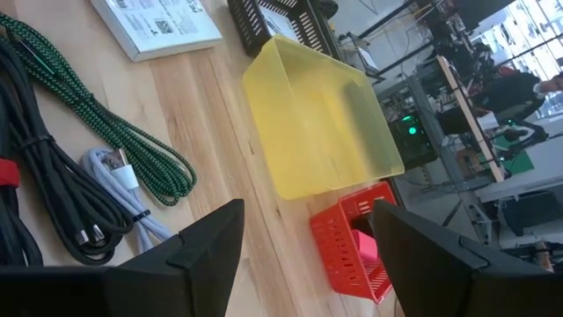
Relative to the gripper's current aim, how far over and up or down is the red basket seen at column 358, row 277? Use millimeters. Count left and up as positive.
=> [-68, -165]
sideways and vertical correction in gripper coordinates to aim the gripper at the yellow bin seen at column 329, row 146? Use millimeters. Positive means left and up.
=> [-62, -83]
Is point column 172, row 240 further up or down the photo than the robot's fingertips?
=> down
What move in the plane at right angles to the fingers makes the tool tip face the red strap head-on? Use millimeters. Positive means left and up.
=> [152, 0]
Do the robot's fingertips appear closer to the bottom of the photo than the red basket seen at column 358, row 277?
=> no
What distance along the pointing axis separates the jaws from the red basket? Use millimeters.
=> 140
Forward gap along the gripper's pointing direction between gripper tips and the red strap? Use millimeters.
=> 40
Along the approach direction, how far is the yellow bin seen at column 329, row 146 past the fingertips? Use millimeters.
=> 333
